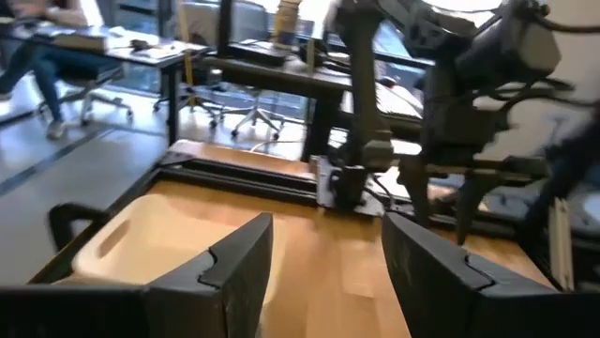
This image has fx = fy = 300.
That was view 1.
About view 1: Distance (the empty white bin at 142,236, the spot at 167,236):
34 millimetres
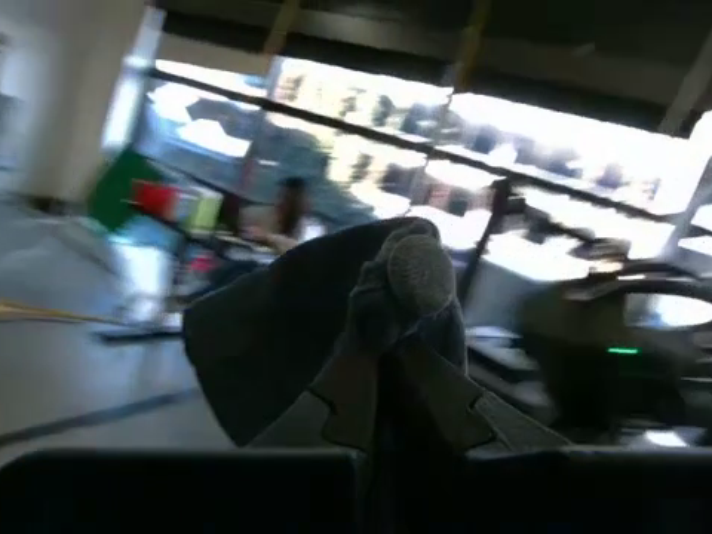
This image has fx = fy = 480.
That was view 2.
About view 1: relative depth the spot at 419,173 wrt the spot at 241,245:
255 millimetres
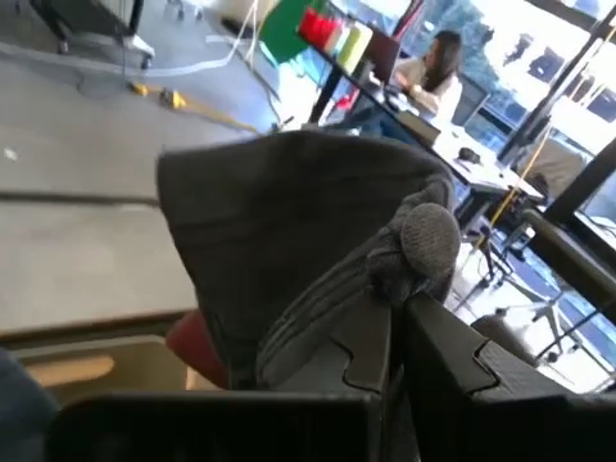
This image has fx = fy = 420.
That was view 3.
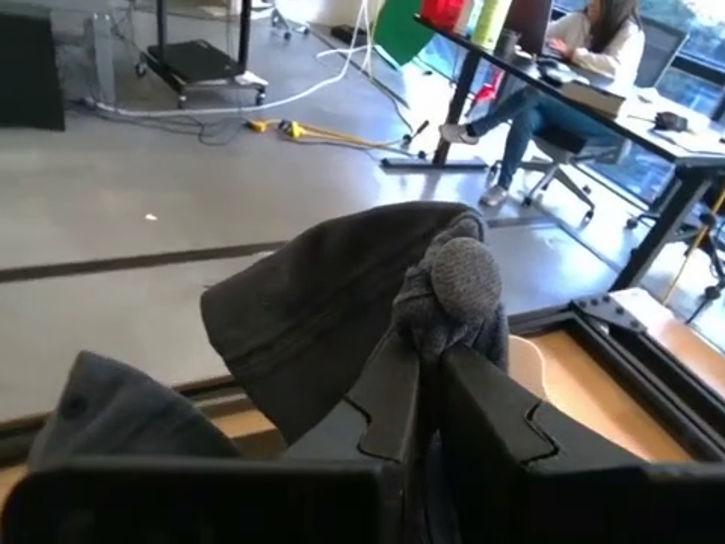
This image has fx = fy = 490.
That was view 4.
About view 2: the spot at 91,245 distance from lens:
4269 millimetres
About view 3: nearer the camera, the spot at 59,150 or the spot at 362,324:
The spot at 362,324
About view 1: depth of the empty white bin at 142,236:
385 millimetres
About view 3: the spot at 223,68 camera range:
4014 millimetres
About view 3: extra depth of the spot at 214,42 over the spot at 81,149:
2486 millimetres
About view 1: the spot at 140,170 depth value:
2100 millimetres
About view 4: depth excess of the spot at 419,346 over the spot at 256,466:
61 millimetres
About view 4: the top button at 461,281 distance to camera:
95 millimetres
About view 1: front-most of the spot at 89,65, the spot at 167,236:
The spot at 167,236
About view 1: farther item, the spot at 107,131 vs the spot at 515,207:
The spot at 107,131
